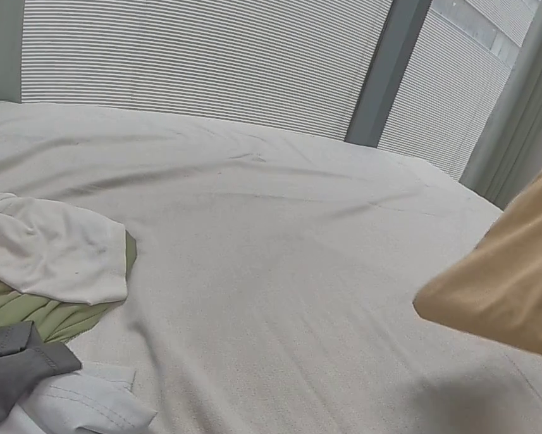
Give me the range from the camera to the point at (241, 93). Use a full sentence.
From where the picture was taken, the point at (241, 93) is about 1.26 m away.

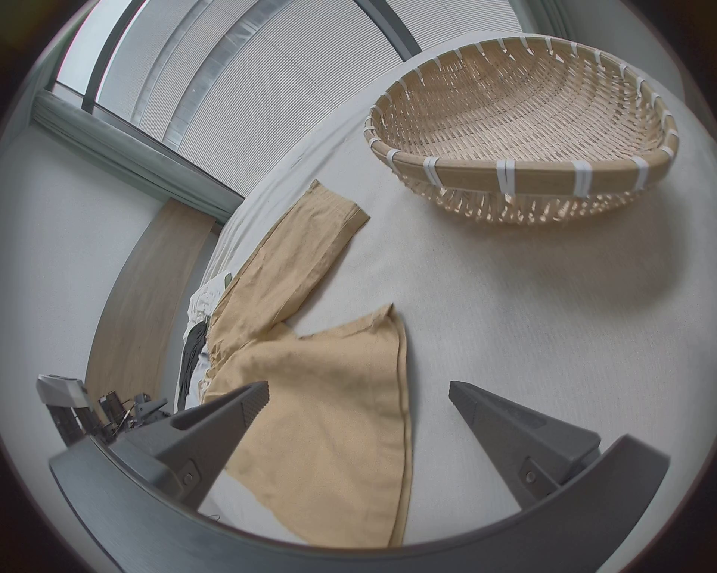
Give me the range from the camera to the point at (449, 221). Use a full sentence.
From where the picture was taken, the point at (449, 221) is about 0.15 m away.

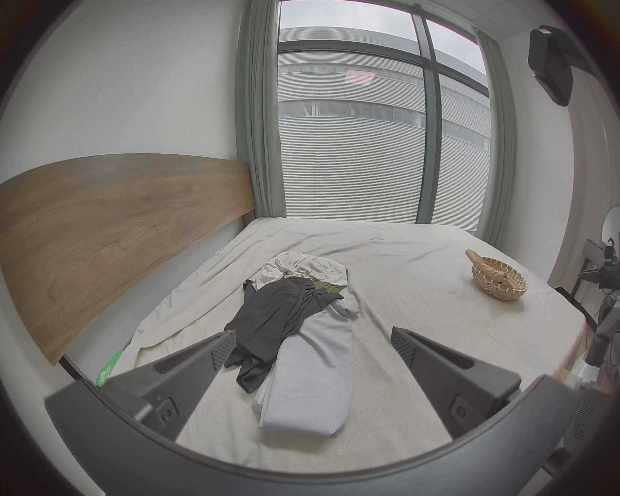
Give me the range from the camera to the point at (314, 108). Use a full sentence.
From where the picture was taken, the point at (314, 108) is about 1.17 m away.

